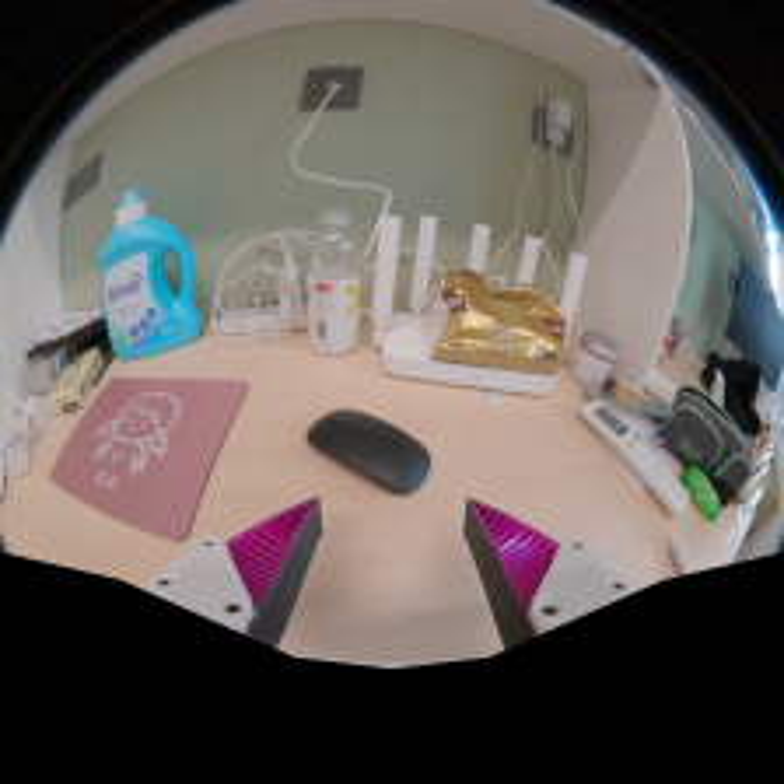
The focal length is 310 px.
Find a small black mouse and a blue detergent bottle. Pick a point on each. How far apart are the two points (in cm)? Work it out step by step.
Small black mouse: at (372, 446), depth ≈ 24.2 cm
Blue detergent bottle: at (141, 313), depth ≈ 32.4 cm
Offset in the image plane ≈ 39.0 cm
Depth offset = 32.4 − 24.2 = 8.2 cm
Total distance = √(offset in the image plane² + depth offset²) = √(39.0² + 8.2²) = 39.9 cm
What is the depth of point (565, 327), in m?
0.30
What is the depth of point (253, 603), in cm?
6.5
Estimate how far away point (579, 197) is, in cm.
39.6
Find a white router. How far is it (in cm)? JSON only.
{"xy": [407, 341], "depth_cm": 37.4}
